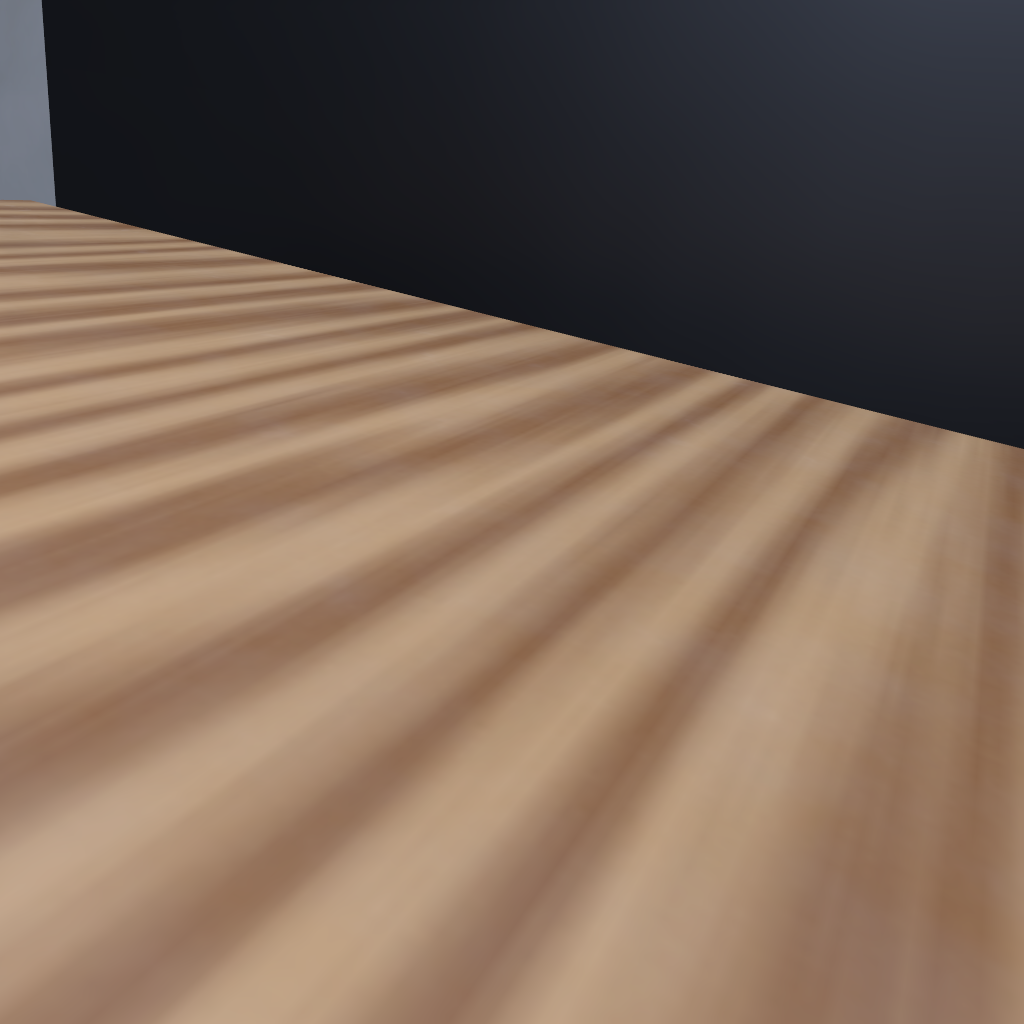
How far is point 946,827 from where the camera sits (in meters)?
0.176

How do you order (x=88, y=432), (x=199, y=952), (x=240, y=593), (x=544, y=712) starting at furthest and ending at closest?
(x=88, y=432) > (x=240, y=593) > (x=544, y=712) > (x=199, y=952)

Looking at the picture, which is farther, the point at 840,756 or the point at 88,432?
the point at 88,432

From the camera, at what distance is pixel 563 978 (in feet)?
0.431

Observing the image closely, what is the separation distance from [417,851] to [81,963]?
5.3 cm

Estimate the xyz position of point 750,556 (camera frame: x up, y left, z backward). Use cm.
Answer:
(-1.5, -8.0, -28.6)

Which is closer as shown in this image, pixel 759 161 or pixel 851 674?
pixel 851 674

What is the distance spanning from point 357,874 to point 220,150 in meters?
0.884

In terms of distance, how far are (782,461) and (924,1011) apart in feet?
0.911

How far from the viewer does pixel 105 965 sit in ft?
0.403

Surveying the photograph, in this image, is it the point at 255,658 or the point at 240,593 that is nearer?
the point at 255,658

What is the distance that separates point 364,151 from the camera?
0.789 meters

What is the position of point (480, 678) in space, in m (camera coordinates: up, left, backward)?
(-0.039, 0.007, -0.201)

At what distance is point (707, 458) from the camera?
37.6 centimetres

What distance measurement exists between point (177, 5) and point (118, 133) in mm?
158

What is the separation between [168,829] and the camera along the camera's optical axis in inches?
5.79

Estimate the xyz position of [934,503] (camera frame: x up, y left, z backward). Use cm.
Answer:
(0.4, -17.9, -36.3)

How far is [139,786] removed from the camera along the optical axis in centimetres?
15.5

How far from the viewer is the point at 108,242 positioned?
65.6 centimetres

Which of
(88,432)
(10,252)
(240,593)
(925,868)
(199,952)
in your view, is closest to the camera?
(199,952)

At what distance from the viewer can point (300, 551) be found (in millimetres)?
245

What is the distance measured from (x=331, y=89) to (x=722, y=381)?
0.504 m

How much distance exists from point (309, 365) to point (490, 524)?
186 mm
